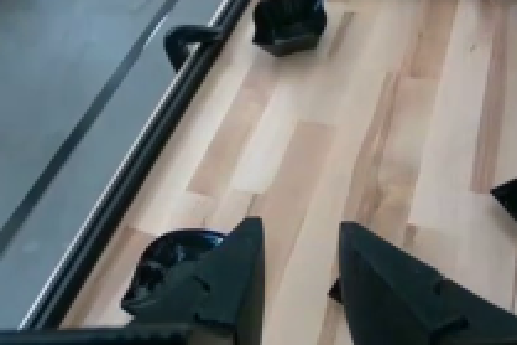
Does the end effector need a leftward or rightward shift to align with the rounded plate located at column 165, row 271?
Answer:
left
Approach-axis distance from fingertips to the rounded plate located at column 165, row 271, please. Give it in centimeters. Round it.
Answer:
24 cm
